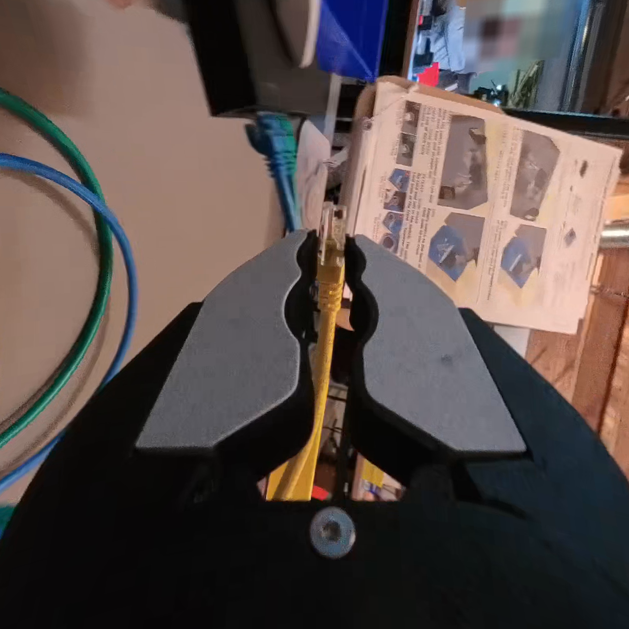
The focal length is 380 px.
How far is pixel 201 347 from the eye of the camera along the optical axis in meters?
0.085

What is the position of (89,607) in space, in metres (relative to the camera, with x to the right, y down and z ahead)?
(-0.025, 0.032, 0.050)

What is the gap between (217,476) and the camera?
6.5 centimetres

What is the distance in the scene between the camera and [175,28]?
0.258 m

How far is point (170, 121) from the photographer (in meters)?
0.279

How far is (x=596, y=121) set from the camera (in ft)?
2.418

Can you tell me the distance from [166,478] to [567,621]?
5.5 centimetres

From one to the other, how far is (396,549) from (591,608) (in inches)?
0.87

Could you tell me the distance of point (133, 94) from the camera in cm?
24.1

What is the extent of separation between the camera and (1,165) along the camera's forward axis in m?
0.176

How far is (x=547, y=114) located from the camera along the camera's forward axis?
75.9 cm

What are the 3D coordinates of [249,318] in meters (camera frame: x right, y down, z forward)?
(-0.015, 0.000, 0.092)

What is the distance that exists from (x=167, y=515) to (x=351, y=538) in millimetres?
25

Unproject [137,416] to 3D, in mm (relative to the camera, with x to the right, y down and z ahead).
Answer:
(-31, 17, 73)

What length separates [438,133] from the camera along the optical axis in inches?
18.98
